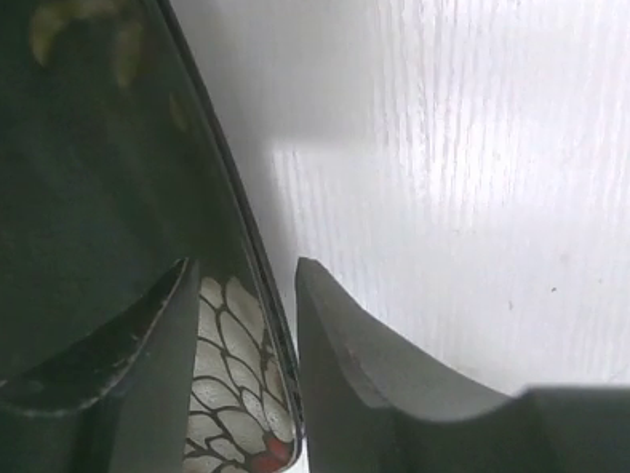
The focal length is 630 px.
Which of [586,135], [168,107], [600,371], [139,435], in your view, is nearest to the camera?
[139,435]

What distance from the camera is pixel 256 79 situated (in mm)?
179

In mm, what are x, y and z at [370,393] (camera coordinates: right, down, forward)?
(6, 18, 75)

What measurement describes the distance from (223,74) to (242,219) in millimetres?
43

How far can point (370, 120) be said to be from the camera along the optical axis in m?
0.19

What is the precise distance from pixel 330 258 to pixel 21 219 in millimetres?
98

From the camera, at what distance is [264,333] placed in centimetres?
19.0

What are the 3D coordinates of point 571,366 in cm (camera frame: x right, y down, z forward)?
(8.8, 4.5, 22.9)

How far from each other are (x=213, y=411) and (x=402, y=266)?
3.03 inches

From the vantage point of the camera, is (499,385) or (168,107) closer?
(168,107)

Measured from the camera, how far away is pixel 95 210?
176 millimetres

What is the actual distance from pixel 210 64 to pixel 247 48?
1.2 centimetres

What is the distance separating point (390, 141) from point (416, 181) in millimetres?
16

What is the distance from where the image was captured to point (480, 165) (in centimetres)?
19.3

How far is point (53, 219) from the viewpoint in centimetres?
17.9

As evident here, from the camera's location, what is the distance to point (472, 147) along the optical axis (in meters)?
0.19

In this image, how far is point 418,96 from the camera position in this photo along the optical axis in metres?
0.18

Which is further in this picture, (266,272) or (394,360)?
(266,272)

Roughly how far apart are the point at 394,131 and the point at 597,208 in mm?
68

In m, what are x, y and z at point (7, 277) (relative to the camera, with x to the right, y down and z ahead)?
(-0.098, 0.013, 0.190)

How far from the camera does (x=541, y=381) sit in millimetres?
232

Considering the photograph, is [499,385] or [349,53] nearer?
[349,53]

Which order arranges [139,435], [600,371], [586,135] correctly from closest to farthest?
[139,435] < [586,135] < [600,371]
